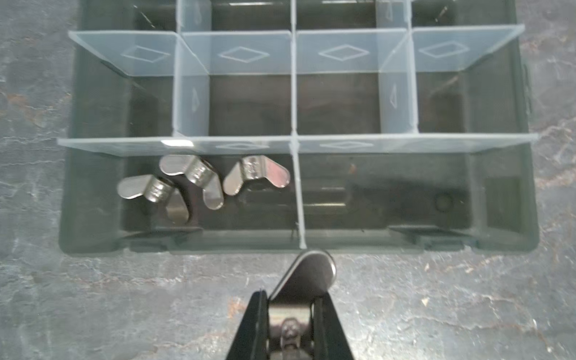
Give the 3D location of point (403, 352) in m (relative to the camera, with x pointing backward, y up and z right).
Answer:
(-0.192, -0.124, 0.089)

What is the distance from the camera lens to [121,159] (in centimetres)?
20.7

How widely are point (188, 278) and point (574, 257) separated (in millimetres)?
308

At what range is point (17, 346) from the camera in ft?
0.656

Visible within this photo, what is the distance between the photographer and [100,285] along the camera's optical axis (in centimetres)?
20.1

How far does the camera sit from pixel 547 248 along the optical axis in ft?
0.638

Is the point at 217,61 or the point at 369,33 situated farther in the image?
the point at 217,61

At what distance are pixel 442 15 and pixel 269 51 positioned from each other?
0.159m

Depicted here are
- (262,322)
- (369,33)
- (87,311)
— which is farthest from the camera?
(87,311)

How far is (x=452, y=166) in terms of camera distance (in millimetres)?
197

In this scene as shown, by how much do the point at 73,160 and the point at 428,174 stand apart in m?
0.262

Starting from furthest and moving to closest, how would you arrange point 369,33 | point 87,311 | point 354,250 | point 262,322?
point 87,311 > point 354,250 > point 369,33 > point 262,322

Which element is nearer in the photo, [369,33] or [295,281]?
[295,281]

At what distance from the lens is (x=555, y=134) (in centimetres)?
19.9

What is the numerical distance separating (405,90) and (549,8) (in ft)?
0.608

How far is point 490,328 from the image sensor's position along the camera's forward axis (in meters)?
0.192

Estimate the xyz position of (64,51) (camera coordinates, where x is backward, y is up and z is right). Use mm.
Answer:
(-216, 109, -203)

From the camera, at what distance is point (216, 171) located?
0.198 m

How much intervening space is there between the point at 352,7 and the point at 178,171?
0.637 feet

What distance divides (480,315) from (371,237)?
0.101 m

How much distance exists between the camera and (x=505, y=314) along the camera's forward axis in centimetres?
19.2

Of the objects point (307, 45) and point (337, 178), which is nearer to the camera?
point (307, 45)

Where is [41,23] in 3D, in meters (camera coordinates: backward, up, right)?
(-0.218, 0.135, -0.227)
